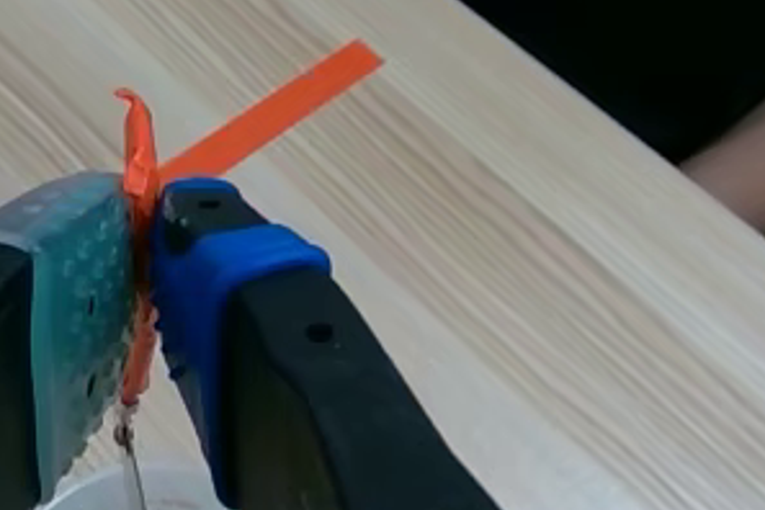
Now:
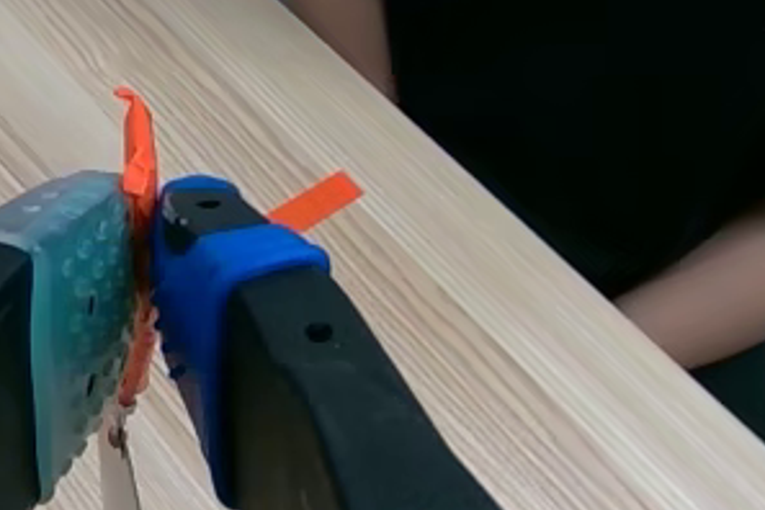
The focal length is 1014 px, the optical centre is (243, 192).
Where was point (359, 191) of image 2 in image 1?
[379, 61]
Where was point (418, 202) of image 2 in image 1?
[447, 68]
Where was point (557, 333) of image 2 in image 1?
[615, 202]
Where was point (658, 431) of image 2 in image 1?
[737, 304]
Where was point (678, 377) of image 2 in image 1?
[756, 243]
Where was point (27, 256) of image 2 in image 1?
on the gripper
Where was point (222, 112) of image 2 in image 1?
out of view
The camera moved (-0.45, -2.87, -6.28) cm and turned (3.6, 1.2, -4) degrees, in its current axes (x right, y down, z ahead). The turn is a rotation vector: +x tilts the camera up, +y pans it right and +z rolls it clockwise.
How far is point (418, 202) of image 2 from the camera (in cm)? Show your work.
In image 1: (447, 68)
Lens distortion: small
Corrected for the turn = (447, 68) rotated by (-3.6, -1.2, 4) degrees = (430, 146)
Parallax in y = 146 − 202 = -56 px
Pixels from centre = 146 − 192 = -46 px
Depth = (focal length × move down − pixels from centre × move ahead) ÷ parallax = (1014 × (-2.87) − (-46) × (-6.28)) ÷ (-56) = (-2910.18 − 288.88) ÷ (-56) = -3199.06 ÷ (-56) = 57.1 cm
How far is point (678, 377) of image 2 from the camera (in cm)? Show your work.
In image 1: (756, 243)
Lens distortion: small
Corrected for the turn = (756, 243) rotated by (-3.6, -1.2, 4) degrees = (726, 341)
Parallax in x = 726 − 678 = 48 px
Pixels from centre = 726 − 243 = 483 px
Depth = (focal length × move right − pixels from centre × move ahead) ÷ parallax = (1014 × (-0.45) − 483 × (-6.28)) ÷ 48 = (-456.3 − (-3033.24)) ÷ 48 = 2576.94 ÷ 48 = 53.7 cm
